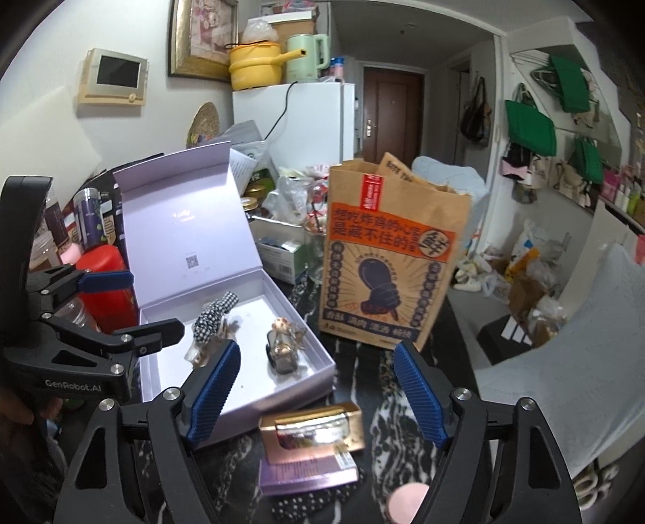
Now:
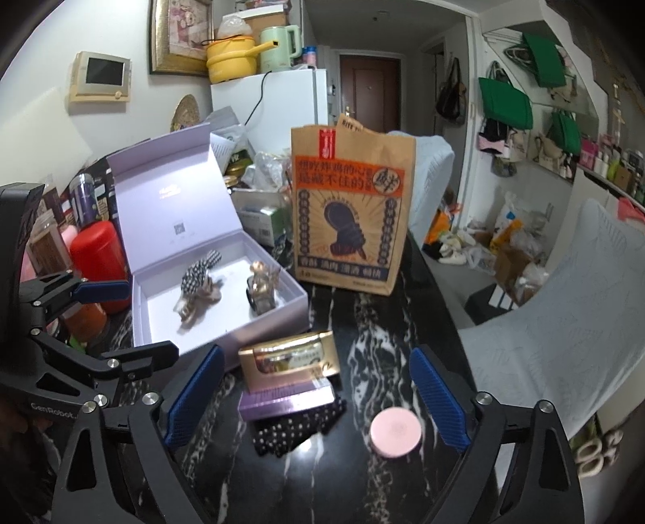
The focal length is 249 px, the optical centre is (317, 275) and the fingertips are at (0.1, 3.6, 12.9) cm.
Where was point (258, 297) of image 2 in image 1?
[279, 356]
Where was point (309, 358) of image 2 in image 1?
[334, 435]
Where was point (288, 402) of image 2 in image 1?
[311, 481]
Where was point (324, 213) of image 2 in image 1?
[358, 269]
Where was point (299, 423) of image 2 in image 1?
[319, 497]
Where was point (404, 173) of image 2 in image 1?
[454, 237]
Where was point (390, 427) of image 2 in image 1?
[408, 502]
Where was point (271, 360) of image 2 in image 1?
[295, 437]
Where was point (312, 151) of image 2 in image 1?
[352, 200]
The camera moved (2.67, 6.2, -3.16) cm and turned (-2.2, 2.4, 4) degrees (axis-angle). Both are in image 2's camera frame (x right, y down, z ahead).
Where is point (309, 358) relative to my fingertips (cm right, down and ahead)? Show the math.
Same point in image 1: (334, 435)
Lens distortion: too large to triangulate
Estimated depth: about 24.1 cm
Right of the camera: about -0.8 cm
Down from the camera: about 8.3 cm
From the fingertips = (right, down, depth) - fingertips = (-0.8, 8.3, 24.1) - (0.1, 3.6, 12.9) = (-0.9, 4.7, 11.2) cm
Between the fingers? no
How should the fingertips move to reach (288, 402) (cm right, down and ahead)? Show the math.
Same point in image 1: (311, 481)
Lens distortion: too large to triangulate
Estimated depth: about 20.3 cm
Right of the camera: about -2.6 cm
Down from the camera: about 11.4 cm
From the fingertips = (right, down, depth) - fingertips = (-2.6, 11.4, 20.3) - (0.1, 3.6, 12.9) = (-2.7, 7.8, 7.4) cm
Between the fingers? no
